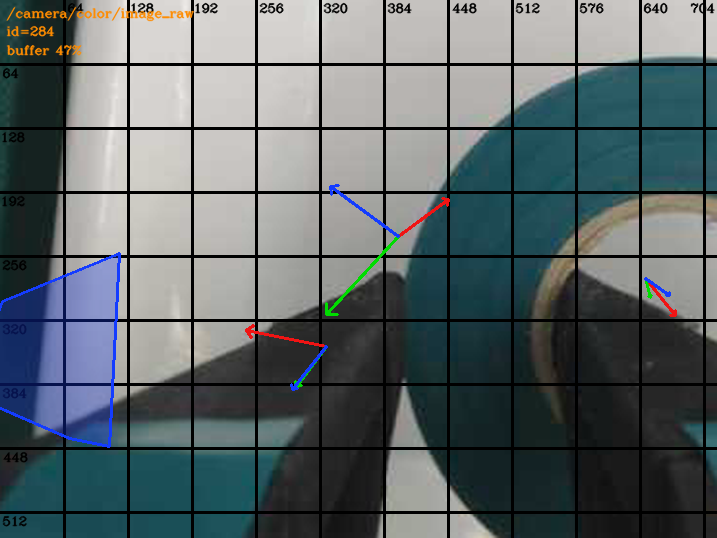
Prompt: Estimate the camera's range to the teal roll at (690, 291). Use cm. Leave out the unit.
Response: 20.0

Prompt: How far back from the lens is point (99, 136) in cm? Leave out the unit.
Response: 20.1

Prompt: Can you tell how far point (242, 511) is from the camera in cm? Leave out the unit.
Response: 8.6

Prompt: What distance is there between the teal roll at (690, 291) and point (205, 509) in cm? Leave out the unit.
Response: 13.2

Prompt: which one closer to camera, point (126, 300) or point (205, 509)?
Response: point (205, 509)

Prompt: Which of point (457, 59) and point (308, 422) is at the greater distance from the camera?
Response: point (457, 59)

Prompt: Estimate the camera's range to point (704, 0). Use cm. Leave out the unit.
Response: 20.0

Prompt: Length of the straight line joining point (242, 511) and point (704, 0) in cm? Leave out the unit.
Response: 14.5

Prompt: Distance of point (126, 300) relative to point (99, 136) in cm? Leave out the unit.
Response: 2.8

